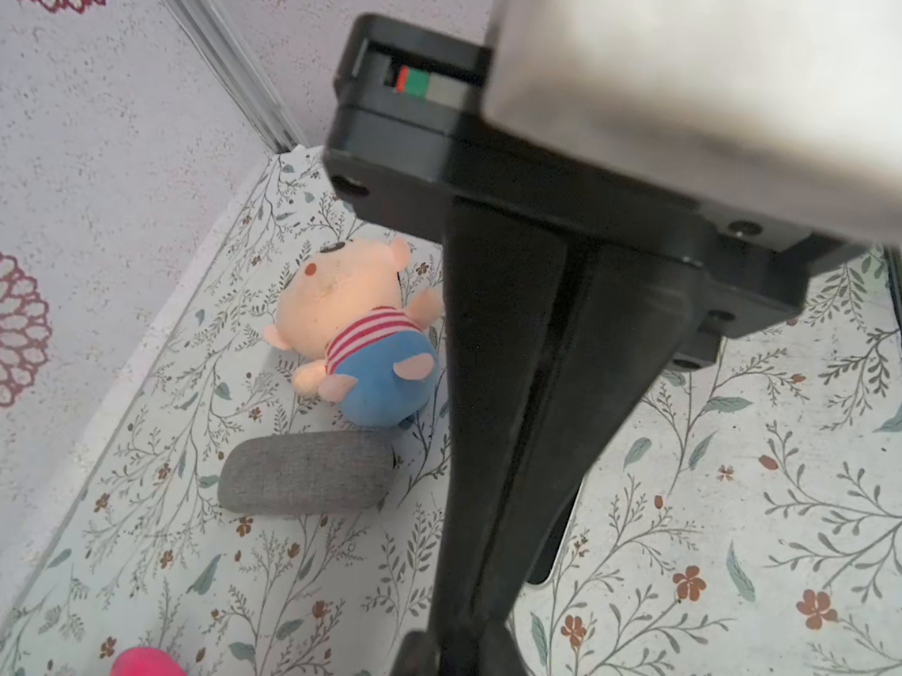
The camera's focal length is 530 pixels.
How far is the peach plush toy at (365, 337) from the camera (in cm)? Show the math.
True span ≈ 15.1 cm
Opposite edges: (312, 257), (414, 411)
Apparent span = sqrt((414 - 312)^2 + (411 - 257)^2) = 185 px
Distance from the camera = focal length * true span / apparent span = 530 * 15.1 / 185 = 43.3 cm
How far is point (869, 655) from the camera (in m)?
0.27
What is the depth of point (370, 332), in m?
0.41
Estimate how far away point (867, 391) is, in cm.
33.3
